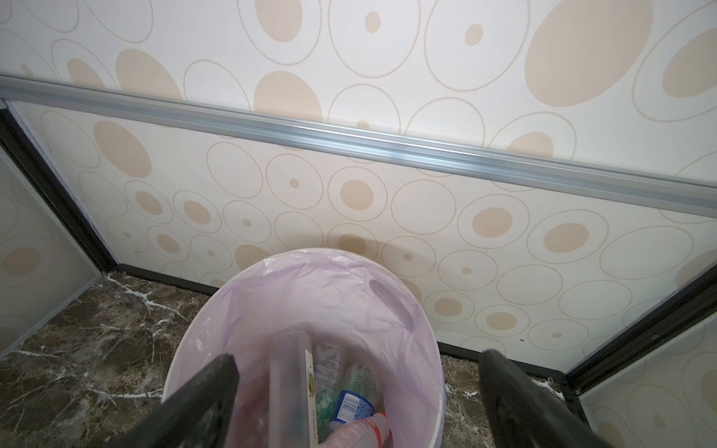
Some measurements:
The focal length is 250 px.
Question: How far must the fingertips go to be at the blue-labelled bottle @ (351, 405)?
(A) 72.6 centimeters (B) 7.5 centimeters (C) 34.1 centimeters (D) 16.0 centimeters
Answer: (C) 34.1 centimeters

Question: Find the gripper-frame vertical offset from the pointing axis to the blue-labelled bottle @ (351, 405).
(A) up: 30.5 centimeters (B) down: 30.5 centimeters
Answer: (B) down: 30.5 centimeters

